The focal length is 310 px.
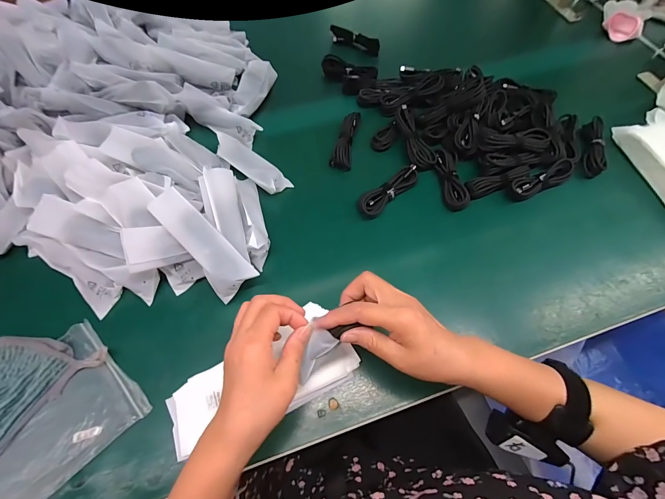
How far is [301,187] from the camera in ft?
1.638

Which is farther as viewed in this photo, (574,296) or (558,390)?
(574,296)

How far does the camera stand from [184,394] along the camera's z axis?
35.3cm

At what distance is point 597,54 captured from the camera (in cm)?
69.6

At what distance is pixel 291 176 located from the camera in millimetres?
513

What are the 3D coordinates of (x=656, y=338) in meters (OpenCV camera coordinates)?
(0.975, 0.268, 0.954)

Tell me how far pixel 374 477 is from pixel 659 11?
1.072 m

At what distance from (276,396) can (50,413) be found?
286mm

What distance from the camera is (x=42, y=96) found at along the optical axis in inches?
18.45

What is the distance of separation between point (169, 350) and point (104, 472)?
12.8cm

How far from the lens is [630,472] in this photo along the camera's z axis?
0.836ft

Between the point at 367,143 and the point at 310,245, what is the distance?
8.56 inches

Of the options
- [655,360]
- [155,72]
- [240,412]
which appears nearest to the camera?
[240,412]

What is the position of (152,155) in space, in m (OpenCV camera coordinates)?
(-0.253, -0.132, 0.439)

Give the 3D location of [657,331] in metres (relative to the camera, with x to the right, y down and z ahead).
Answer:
(0.966, 0.242, 0.943)

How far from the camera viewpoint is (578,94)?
73.2cm

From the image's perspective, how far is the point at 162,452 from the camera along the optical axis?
0.330m

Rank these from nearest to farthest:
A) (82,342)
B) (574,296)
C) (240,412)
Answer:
(240,412)
(82,342)
(574,296)

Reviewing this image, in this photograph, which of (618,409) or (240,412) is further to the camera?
(618,409)

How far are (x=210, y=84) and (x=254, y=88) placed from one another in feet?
0.248

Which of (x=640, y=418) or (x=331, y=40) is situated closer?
(x=640, y=418)

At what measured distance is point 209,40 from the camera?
1.956ft

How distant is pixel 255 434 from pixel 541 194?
0.525m
